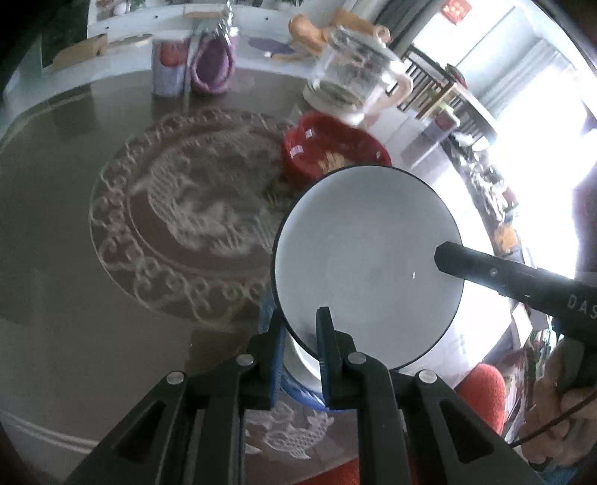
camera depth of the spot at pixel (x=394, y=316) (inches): 5.0
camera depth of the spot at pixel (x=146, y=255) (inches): 7.7
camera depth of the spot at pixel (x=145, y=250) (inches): 7.7
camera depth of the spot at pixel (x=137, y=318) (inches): 6.8
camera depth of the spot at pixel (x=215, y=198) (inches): 9.8
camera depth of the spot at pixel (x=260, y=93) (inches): 14.1
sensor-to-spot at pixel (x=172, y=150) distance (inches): 9.7
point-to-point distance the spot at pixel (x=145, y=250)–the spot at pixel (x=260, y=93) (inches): 14.1
